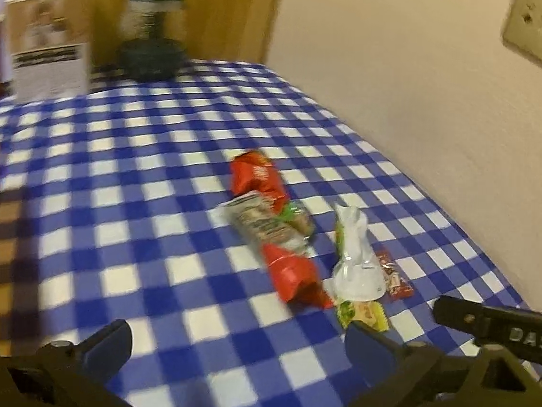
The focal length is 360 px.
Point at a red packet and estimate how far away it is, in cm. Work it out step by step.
Pixel: (295, 278)
Edges: (274, 287), (314, 267)
Size in the image = √((314 − 274)² + (287 − 267)²) = 45 px
Real size ≈ 3.4 cm
Distance = focal length × real size / size in the image = 360 × 3.4 / 45 = 27.2 cm
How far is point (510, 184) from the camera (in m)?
0.33
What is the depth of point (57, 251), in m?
0.28
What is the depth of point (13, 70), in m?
0.44
